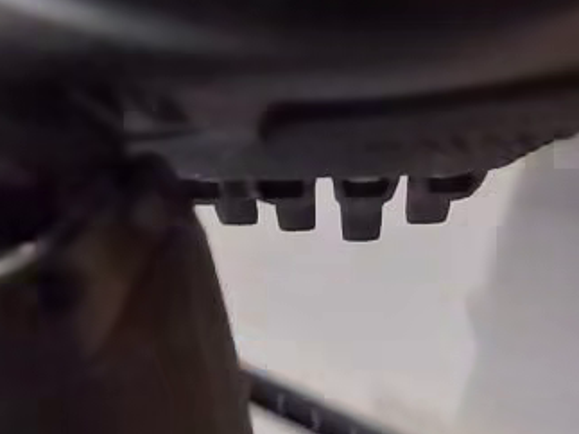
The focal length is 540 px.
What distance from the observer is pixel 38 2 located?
0.050 metres

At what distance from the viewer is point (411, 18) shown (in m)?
0.052

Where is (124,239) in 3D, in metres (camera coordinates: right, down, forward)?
(-0.017, 0.002, 0.055)

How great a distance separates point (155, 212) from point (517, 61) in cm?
3.9

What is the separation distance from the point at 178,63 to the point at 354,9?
17mm

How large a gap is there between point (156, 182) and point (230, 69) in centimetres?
1.5

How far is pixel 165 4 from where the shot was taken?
0.051 meters

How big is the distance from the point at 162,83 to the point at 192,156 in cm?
1.3

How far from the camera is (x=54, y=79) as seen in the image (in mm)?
56

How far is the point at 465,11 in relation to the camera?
0.052 meters

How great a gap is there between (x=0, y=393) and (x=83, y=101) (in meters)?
0.031

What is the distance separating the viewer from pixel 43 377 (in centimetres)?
5.2

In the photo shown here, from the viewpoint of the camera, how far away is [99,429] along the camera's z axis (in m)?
0.052

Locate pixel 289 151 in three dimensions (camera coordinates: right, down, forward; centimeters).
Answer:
(0.0, -0.8, 6.5)

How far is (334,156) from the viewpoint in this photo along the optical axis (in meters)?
0.069

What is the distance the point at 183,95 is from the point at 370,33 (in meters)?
0.019

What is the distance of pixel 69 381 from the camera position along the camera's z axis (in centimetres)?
5.2

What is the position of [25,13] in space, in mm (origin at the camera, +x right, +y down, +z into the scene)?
(-24, -19, 51)
